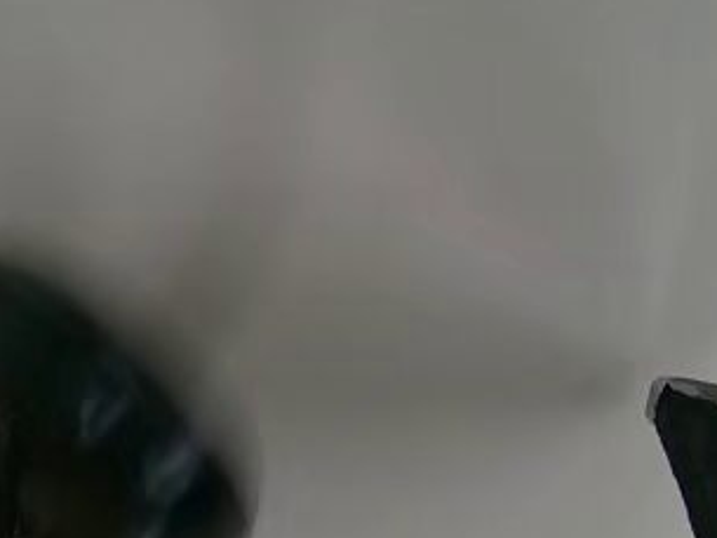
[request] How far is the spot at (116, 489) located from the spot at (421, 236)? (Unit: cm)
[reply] I'd say 4.4 cm.
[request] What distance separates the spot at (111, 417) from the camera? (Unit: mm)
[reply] The camera is 99 mm from the spot at (111, 417).
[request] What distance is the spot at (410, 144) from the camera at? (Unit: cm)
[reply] 9.6 cm or so.
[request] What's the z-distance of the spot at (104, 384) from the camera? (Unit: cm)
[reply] Looks like 9.8 cm.
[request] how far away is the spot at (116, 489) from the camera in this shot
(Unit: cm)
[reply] Estimated at 10.1 cm.
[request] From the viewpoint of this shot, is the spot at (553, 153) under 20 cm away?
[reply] yes
